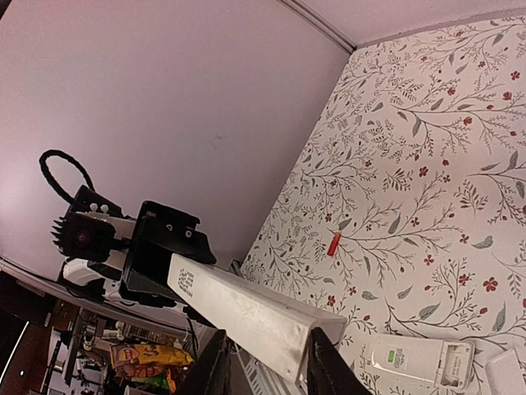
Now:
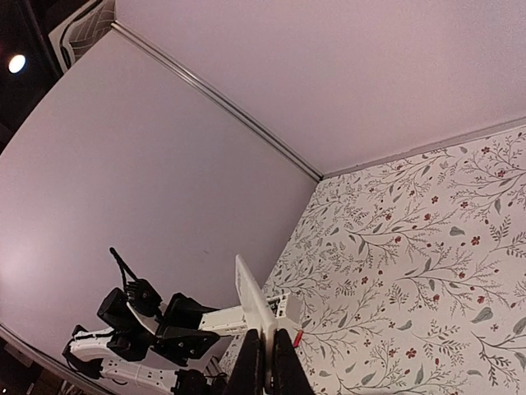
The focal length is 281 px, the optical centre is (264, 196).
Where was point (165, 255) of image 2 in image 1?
[170, 146]
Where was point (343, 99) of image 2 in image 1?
out of view
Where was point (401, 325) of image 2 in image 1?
[477, 241]
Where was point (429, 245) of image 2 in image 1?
[513, 134]
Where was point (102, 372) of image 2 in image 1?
[105, 295]
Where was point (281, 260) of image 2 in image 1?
[310, 143]
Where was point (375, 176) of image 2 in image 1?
[427, 43]
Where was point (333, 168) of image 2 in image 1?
[369, 36]
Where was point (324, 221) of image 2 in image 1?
[362, 96]
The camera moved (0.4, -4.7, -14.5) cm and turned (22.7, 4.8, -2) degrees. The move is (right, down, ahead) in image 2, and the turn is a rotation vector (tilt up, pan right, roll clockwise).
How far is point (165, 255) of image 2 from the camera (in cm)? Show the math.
In image 1: (170, 146)
Lens distortion: too large to triangulate
Depth by eye ~ 79.2 cm
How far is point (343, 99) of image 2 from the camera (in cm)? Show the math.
In image 1: out of view, so can't triangulate
Depth by eye ~ 64.0 cm
